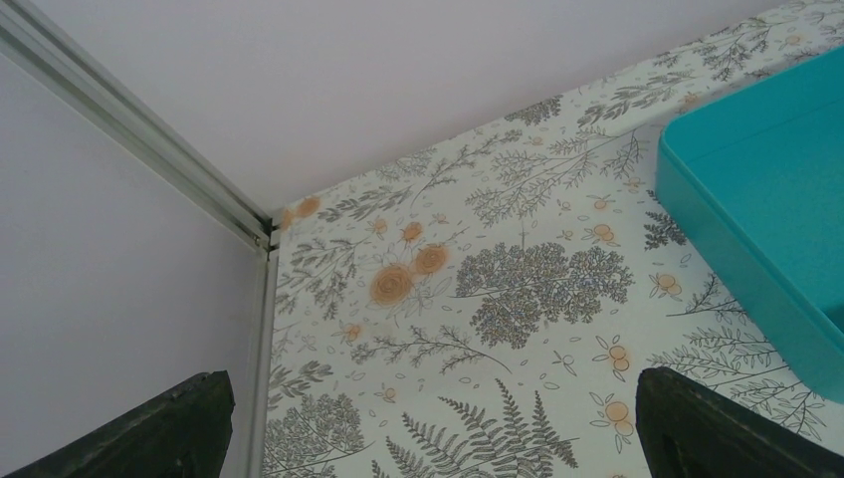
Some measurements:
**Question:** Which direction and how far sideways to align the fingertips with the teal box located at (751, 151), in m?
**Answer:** Just about 0.237 metres to the right.

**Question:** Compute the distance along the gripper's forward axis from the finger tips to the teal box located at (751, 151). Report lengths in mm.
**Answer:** 244 millimetres along the approach axis.

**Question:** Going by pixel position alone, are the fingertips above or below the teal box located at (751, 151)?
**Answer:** In the photo, the fingertips are below the teal box located at (751, 151).

